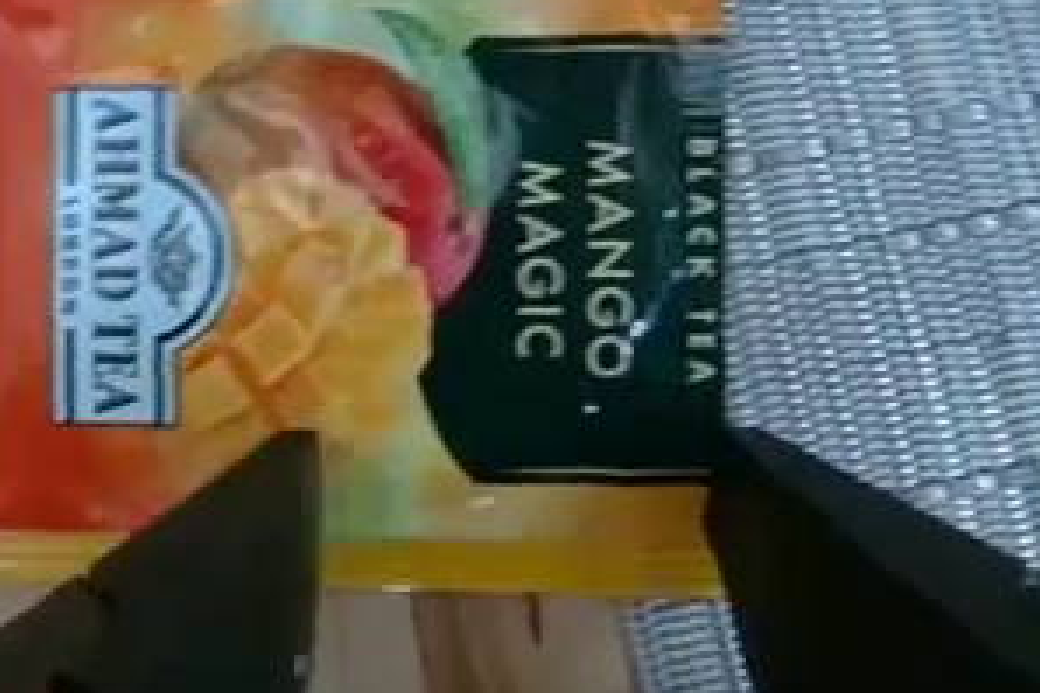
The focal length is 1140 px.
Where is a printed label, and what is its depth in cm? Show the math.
Position in the image: (141, 236)
Edges: (141, 89), (141, 425)
Apparent span = 425 − 89 = 336 px
Real span ≈ 3.0 cm
Distance = focal length × real span / apparent span = 1140 × 3.0 / 336 = 10.2 cm
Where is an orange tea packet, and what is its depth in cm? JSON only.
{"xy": [351, 134], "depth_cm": 10.1}
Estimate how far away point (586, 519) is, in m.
0.099
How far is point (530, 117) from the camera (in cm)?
10.0
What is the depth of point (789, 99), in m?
0.102
